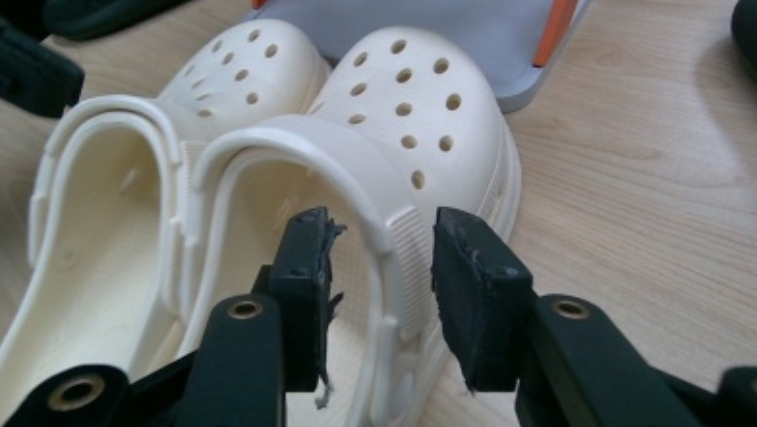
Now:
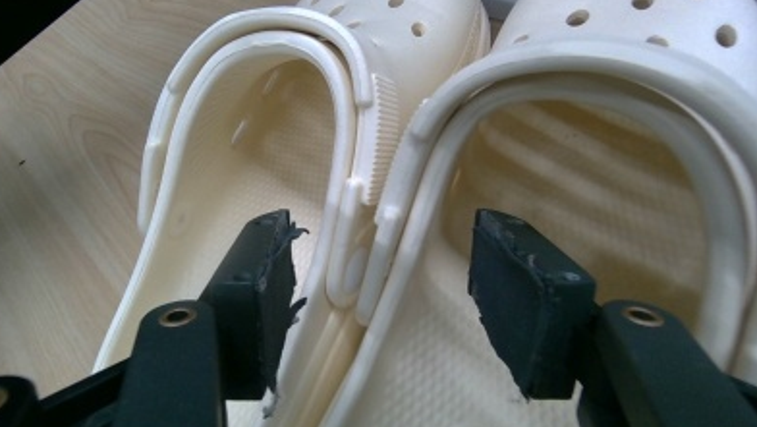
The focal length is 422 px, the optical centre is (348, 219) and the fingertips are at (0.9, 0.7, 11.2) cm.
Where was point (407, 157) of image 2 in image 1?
[194, 201]
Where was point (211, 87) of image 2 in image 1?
[80, 152]
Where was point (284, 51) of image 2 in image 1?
[125, 126]
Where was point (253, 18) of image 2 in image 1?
[100, 103]
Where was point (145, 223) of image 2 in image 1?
[34, 259]
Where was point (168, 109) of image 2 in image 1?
[49, 169]
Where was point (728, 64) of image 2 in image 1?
[448, 123]
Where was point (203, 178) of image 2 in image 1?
[91, 220]
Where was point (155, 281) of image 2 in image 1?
[43, 307]
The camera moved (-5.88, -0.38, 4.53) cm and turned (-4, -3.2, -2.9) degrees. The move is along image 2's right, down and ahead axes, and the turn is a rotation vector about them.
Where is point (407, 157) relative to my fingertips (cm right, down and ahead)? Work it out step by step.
In image 1: (194, 201)
Lens distortion: small
Without the rotation = (194, 201) rotated by (4, 3.2, 2.9) degrees = (221, 165)
Shift in x = 221 − 407 = -186 px
Pixels from centre = 221 − 348 = -127 px
Depth = (focal length × move right − pixels from centre × move ahead) ÷ shift = (422 × (-5.88) − (-127) × 4.53) ÷ (-186) = (-2481.36 − (-575.31)) ÷ (-186) = -1906.05 ÷ (-186) = 10.2 cm
Right of the camera = (x − centre x) × depth ÷ focal length = (407 − 348) × 10.2 ÷ 422 = 1.4 cm
Down from the camera = (y − centre y) × depth ÷ focal length = (157 − 219) × 10.2 ÷ 422 = -1.5 cm
From the fingertips = (right, down, depth) − fingertips = (1.4, -1.5, 10.2) − (0.9, 0.7, 11.2) = (0.5, -2.2, -1.0) cm
Would closing now pinch that exact spot? no
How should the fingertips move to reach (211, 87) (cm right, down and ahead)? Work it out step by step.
In image 1: (80, 152)
Lens distortion: small
Without the rotation = (80, 152) rotated by (4, 3.2, 2.9) degrees = (113, 111)
Shift in x = 113 − 211 = -98 px
Pixels from centre = 113 − 348 = -235 px
Depth = (focal length × move right − pixels from centre × move ahead) ÷ shift = (422 × (-5.88) − (-235) × 4.53) ÷ (-98) = (-2481.36 − (-1064.55)) ÷ (-98) = -1416.81 ÷ (-98) = 14.5 cm
Right of the camera = (x − centre x) × depth ÷ focal length = (211 − 348) × 14.5 ÷ 422 = -4.7 cm
Down from the camera = (y − centre y) × depth ÷ focal length = (87 − 219) × 14.5 ÷ 422 = -4.5 cm
From the fingertips = (right, down, depth) − fingertips = (-4.7, -4.5, 14.5) − (0.9, 0.7, 11.2) = (-5.6, -5.2, 3.3) cm
Would closing now pinch that exact spot? no
